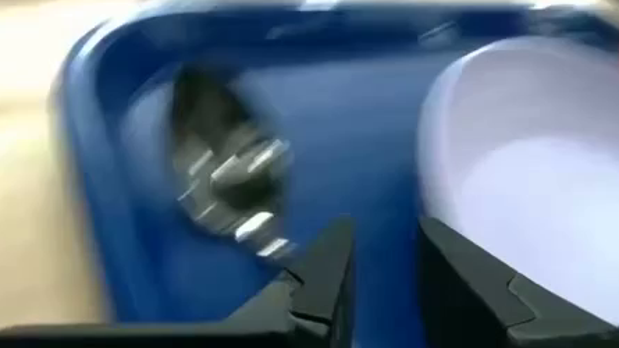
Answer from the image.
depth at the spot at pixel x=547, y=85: 24 cm
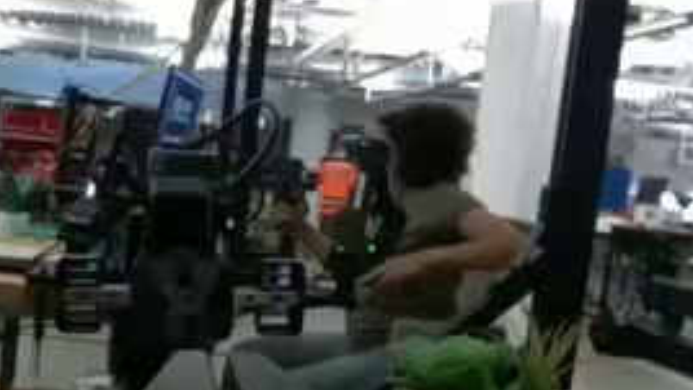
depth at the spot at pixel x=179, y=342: 71 cm
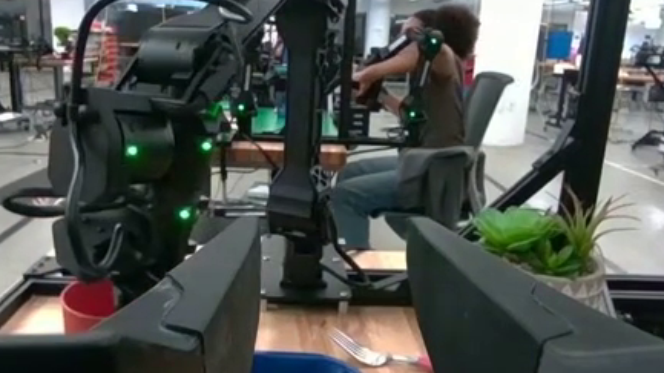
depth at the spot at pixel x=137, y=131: 39 cm
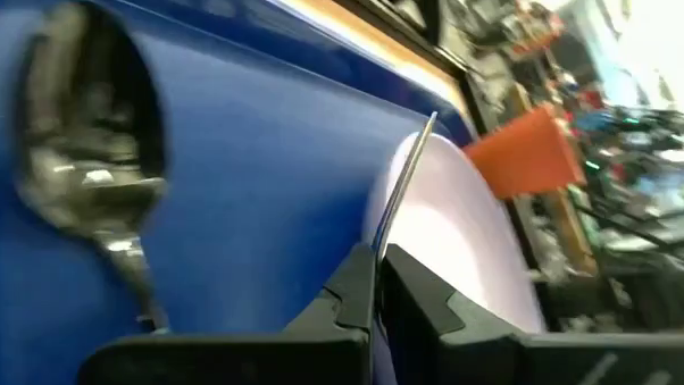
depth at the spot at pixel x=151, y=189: 12 cm
